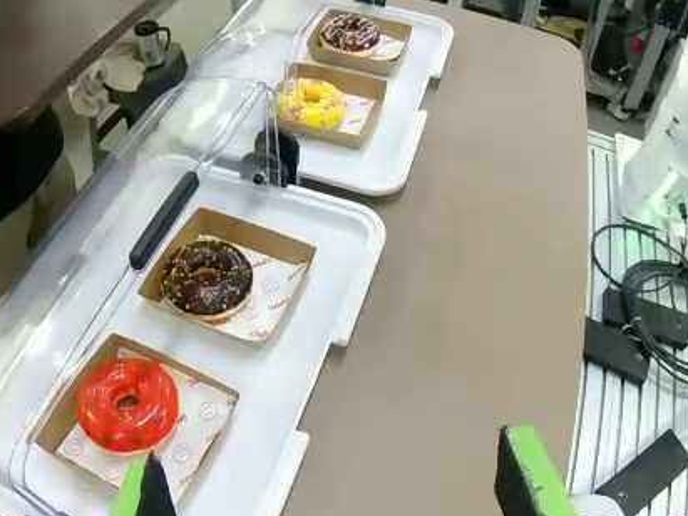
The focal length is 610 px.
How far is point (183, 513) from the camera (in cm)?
48.0
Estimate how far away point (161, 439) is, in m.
0.510
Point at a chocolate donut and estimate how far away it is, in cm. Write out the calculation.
Position in the image: (206, 280)
Endpoints: (169, 259), (247, 298)
Size in pixels = sqrt((247 - 169)**2 + (298 - 259)**2) = 87 px
Actual size ~ 9.2 cm
Depth = focal length * actual size / size in pixels = 610 * 9.2 / 87 = 64.5 cm
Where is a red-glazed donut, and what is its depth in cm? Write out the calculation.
Position in the image: (129, 397)
Endpoints: (79, 405), (178, 405)
Size in pixels = 178 - 79 = 99 px
Actual size ~ 8.9 cm
Depth = focal length * actual size / size in pixels = 610 * 8.9 / 99 = 54.8 cm
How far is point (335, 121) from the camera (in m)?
0.776
